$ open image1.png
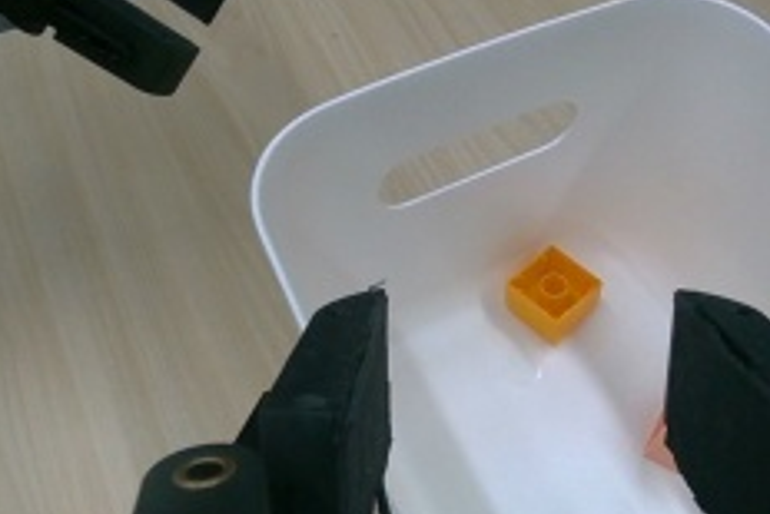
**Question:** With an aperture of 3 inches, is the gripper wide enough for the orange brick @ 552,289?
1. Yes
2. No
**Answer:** 1.

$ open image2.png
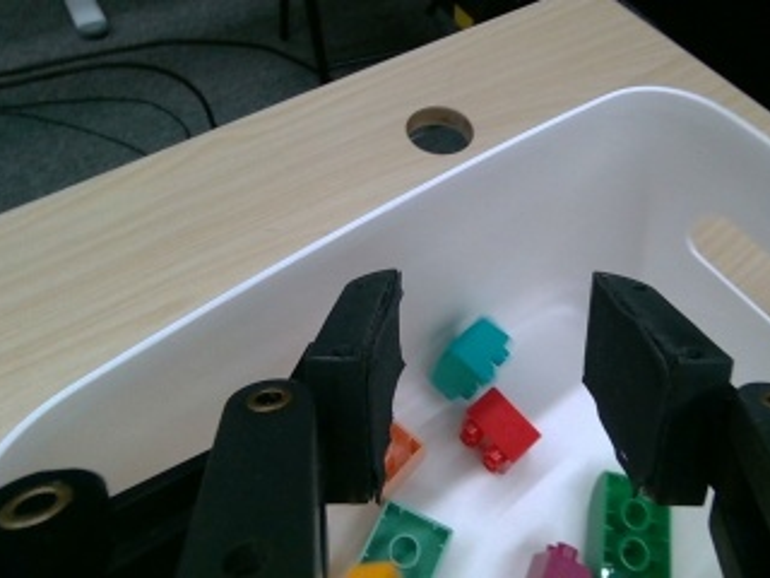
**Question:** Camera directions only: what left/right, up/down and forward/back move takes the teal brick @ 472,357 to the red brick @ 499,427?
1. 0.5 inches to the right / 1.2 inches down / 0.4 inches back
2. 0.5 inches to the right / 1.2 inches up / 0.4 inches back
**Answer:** 1.

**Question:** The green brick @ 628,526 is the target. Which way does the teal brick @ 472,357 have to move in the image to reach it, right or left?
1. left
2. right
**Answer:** 2.

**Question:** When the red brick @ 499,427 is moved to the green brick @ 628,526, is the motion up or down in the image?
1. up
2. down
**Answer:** 2.

